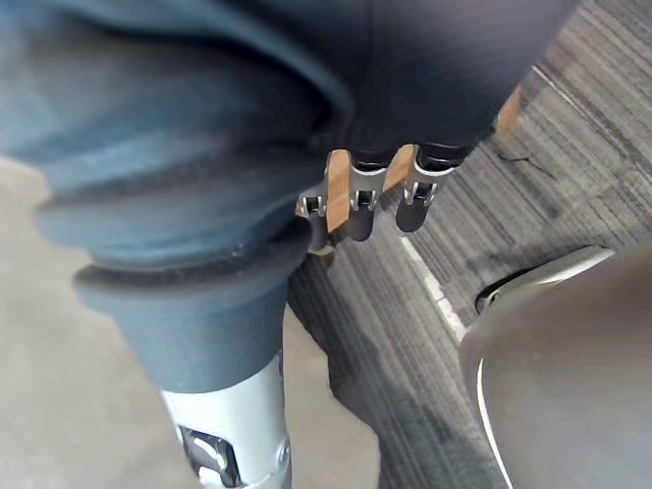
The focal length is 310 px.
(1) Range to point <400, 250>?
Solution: Looks like 23.8 inches.
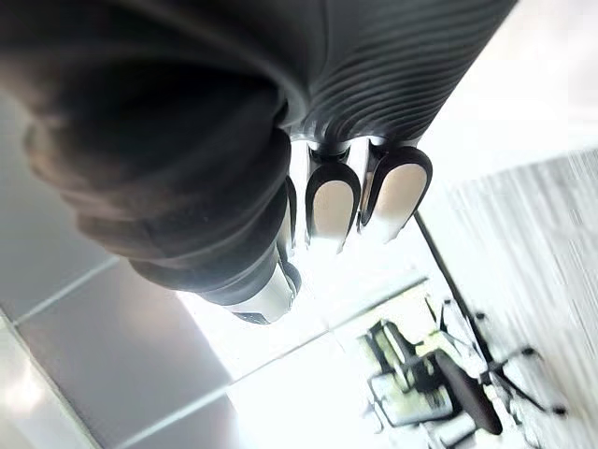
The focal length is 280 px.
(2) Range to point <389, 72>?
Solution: Looks like 2.6 inches.
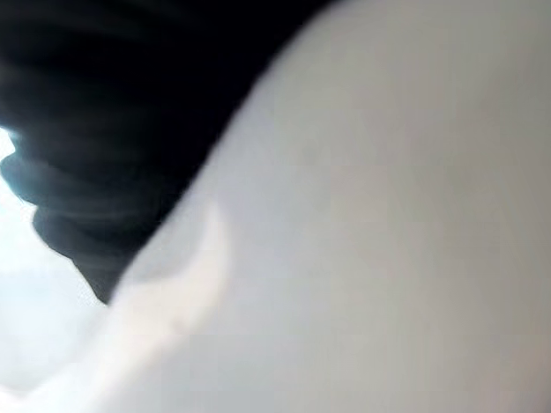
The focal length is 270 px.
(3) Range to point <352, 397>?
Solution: Looks like 3.0 inches.
